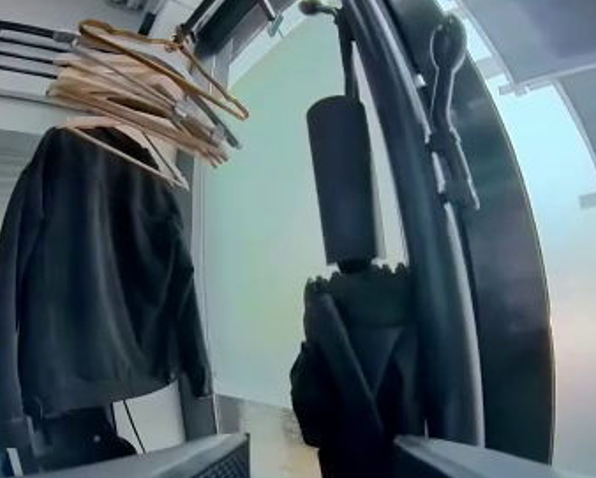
What is the distance between the surface at column 120, row 376 and the surface at column 286, row 117, measured point to point? A rough figure will do. -> 78cm
depth check: the surface at column 120, row 376 vs the surface at column 284, row 217, which is farther -> the surface at column 284, row 217
how far away is the surface at column 156, row 350 from the camera in this shot
A rough figure will do. -> 62cm
Camera distance of the surface at column 491, row 249? A rough figure will do. -> 31cm
I want to know how far the surface at column 286, row 117 is from the camera. A rough figure will do. -> 78cm
Estimate the distance between the camera and the surface at column 212, row 291. A rough figure will do. -> 92cm
Estimate how far from the lens the surface at column 254, row 397 is. A rough figure will do. -> 68cm
I'm wondering how far the surface at column 212, row 291 is from the surface at column 254, row 397. A rough figure will do. -> 40cm
